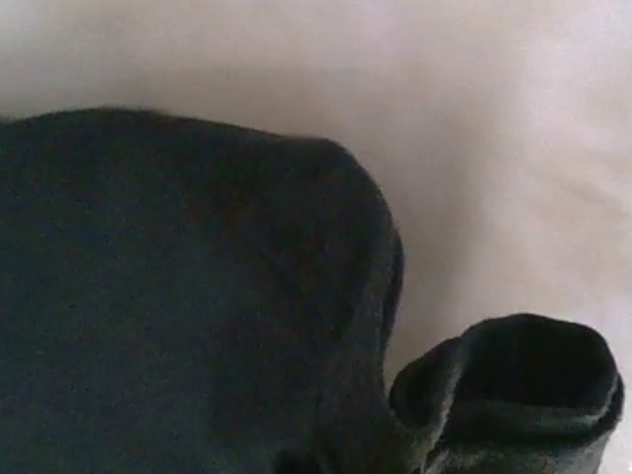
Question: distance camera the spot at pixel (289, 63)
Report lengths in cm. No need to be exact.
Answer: Around 15 centimetres.

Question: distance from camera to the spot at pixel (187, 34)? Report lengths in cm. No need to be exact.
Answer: Estimated at 15 centimetres.

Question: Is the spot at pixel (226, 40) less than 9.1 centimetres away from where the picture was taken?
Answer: No

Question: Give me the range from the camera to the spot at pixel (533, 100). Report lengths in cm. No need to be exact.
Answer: I'd say 13 centimetres.

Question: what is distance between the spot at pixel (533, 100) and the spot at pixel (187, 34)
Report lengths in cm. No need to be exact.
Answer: Roughly 7 centimetres.

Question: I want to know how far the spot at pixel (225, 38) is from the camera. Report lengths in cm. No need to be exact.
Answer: 15 centimetres.

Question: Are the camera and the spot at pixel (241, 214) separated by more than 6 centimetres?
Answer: Yes

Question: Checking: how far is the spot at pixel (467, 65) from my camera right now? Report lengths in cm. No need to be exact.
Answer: I'd estimate 13 centimetres.

